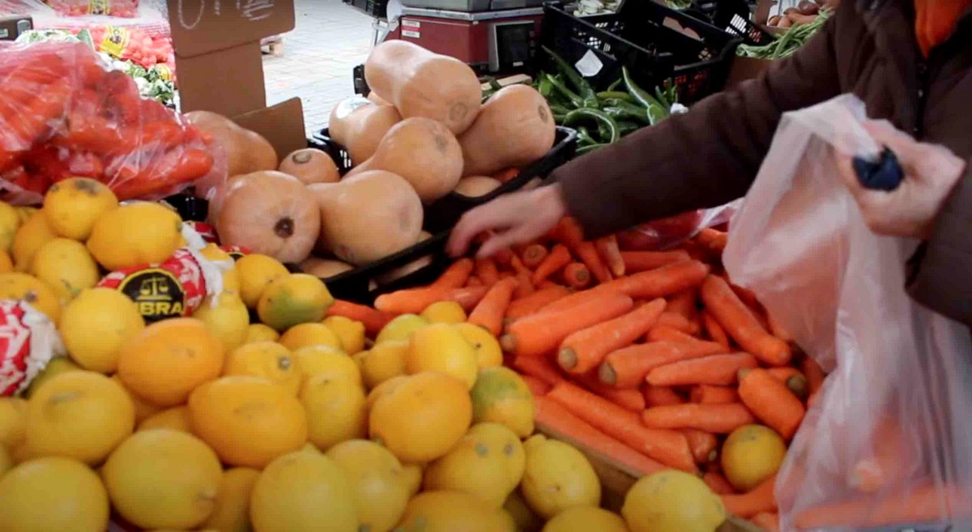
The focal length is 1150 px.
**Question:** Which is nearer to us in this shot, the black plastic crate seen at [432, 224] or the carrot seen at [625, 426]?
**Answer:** the carrot

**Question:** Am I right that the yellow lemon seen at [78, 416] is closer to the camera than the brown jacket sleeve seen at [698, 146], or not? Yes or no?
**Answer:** yes

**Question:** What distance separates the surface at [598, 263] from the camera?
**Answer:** 1.61 m

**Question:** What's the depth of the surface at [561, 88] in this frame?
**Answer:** 2.34 m

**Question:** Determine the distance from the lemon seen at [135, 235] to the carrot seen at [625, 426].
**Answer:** 0.60 m

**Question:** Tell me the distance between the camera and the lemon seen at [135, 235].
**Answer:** 1.20 m

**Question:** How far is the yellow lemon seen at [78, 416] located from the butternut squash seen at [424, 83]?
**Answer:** 0.87 m

